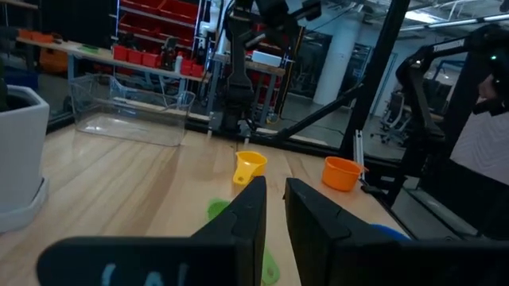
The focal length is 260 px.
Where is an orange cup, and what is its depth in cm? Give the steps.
Location: (343, 170)
Edges: (323, 170), (358, 178)
Apparent size = √((358 − 323)² + (178 − 170)²) = 36 px
Physical size ≈ 8.1 cm
Depth = focal length × physical size ÷ apparent size = 260 × 8.1 ÷ 36 = 58.5 cm
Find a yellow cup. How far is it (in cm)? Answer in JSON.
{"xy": [253, 169], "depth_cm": 52.2}
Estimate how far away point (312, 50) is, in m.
4.686
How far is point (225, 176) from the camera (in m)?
0.529
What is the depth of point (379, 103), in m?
4.671
